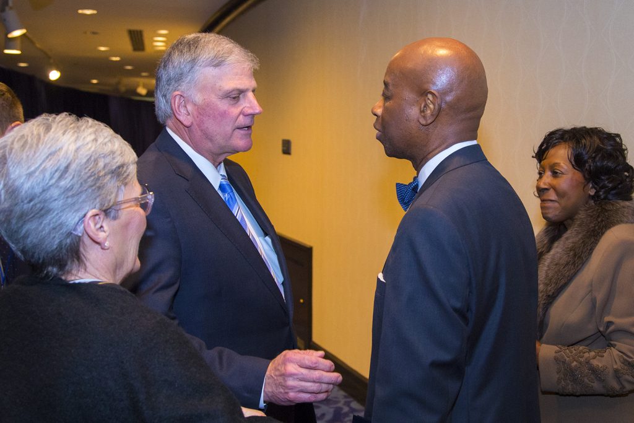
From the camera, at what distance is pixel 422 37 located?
3.22 meters

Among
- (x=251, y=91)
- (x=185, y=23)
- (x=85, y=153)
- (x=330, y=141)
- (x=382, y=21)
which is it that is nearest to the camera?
(x=85, y=153)

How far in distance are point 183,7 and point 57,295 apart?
6405mm

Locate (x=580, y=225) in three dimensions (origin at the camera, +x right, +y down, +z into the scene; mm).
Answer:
(935, 48, 2074)

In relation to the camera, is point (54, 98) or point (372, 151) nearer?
point (372, 151)

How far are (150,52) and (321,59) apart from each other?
7.23m

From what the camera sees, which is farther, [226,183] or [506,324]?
[226,183]

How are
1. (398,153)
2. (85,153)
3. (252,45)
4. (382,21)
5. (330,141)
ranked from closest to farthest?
(85,153) → (398,153) → (382,21) → (330,141) → (252,45)

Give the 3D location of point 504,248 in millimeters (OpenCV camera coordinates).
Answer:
(456, 89, 1424)

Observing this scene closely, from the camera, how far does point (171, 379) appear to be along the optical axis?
3.40 ft

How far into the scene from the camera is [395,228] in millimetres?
3514

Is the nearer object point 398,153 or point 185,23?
point 398,153

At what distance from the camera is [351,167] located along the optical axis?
400cm

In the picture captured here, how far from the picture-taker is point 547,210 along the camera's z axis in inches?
87.1

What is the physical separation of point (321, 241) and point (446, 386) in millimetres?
3170

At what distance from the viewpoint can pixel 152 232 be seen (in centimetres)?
158

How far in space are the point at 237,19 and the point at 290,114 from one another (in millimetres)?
2198

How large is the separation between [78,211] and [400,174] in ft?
8.40

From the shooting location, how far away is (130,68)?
13.3 m

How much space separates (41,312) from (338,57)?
11.3 feet

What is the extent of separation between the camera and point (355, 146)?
3941 millimetres

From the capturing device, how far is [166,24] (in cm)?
791

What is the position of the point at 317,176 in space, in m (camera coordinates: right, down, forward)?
(0.01, -0.27, 4.51)
